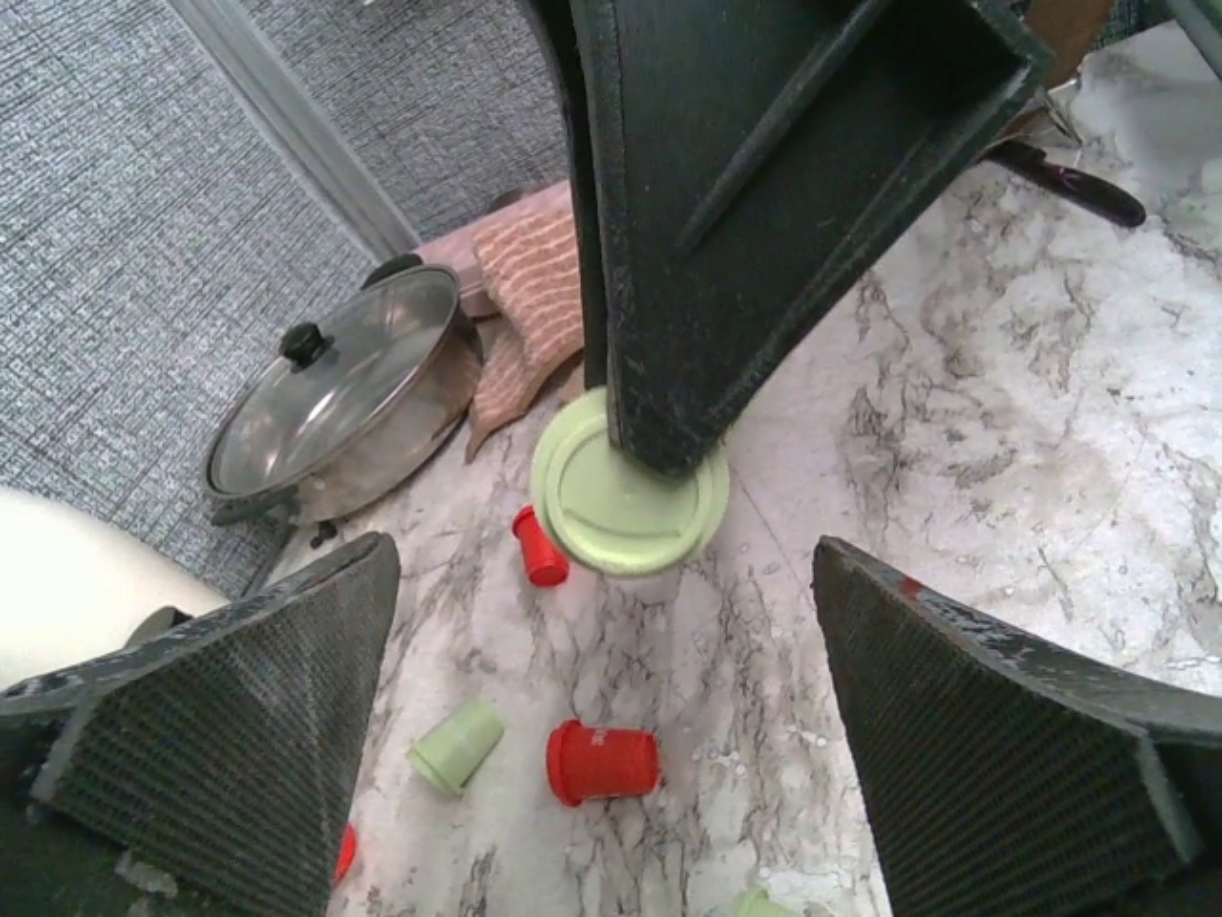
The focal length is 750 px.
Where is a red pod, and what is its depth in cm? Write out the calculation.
Location: (592, 763)
Endpoints: (547, 763), (657, 763)
Apparent size = 657 - 547 = 110 px
Physical size ~ 4.7 cm
Depth = focal length * physical size / apparent size = 750 * 4.7 / 110 = 32.0 cm
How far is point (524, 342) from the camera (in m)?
0.574
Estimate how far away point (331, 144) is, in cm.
80.1
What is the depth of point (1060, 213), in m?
0.437
